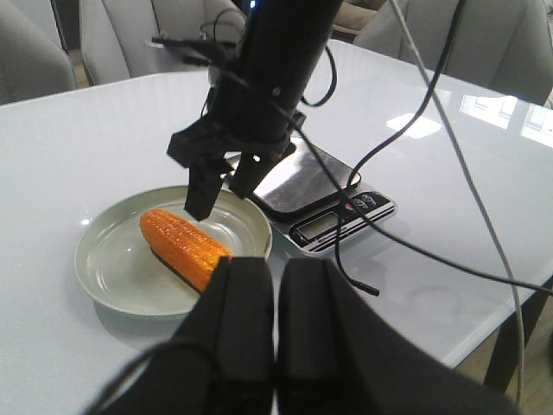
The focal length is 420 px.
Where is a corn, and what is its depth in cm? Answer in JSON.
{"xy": [191, 252], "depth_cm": 40.1}
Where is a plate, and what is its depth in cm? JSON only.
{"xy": [119, 272], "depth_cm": 42.5}
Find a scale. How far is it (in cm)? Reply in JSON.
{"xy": [298, 199], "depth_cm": 48.7}
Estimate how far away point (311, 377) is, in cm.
7.4
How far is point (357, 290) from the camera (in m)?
0.42
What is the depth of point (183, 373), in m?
0.07
